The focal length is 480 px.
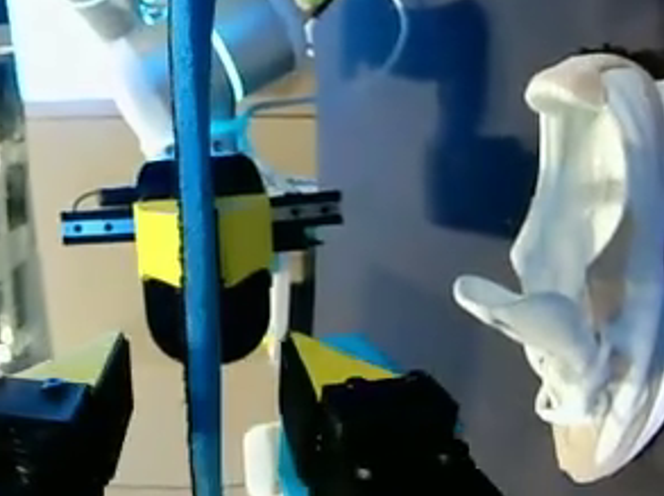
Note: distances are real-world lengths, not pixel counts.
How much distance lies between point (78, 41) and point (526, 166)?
1.899 metres

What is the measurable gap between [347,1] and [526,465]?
80.9cm

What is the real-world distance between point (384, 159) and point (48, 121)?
1.983 m

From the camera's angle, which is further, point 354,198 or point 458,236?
point 354,198

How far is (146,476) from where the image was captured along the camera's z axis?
2216 millimetres

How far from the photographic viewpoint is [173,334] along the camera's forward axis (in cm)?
24.8

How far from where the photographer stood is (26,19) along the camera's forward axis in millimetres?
1485

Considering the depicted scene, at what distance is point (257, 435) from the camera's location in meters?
2.378

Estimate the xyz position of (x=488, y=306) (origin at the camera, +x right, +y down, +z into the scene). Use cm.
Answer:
(8.1, 3.2, 23.9)

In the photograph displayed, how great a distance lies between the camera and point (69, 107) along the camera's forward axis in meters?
2.009

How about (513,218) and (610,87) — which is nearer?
(610,87)

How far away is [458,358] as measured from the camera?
1.835ft

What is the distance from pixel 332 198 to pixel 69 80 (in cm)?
203.9

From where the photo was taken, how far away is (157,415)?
2.418 m

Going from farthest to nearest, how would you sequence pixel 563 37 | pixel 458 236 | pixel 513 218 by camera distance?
1. pixel 458 236
2. pixel 513 218
3. pixel 563 37

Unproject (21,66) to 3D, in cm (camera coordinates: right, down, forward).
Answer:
(-130.3, -74.8, 161.5)

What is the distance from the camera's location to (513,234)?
460 millimetres

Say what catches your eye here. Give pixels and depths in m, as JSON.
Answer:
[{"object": "white shoe", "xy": [597, 279], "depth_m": 0.226}]
